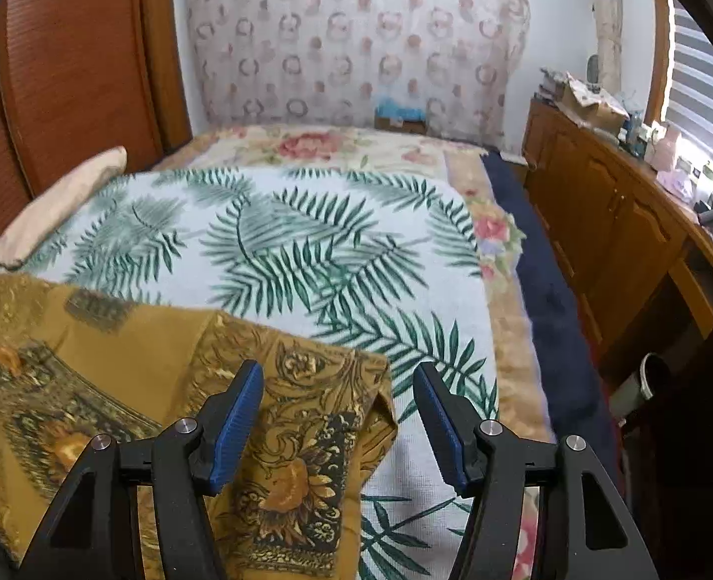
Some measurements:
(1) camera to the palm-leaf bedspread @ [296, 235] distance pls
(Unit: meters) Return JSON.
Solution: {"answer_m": 0.266}
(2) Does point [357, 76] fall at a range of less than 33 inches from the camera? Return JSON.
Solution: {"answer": false}
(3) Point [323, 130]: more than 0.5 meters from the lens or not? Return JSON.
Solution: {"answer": true}
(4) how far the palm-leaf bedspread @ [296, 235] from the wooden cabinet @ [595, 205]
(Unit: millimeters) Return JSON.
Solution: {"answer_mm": 1384}
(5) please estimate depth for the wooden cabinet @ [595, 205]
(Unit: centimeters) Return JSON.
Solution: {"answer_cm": 101.9}
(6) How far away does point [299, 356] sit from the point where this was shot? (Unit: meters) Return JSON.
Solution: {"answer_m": 0.149}
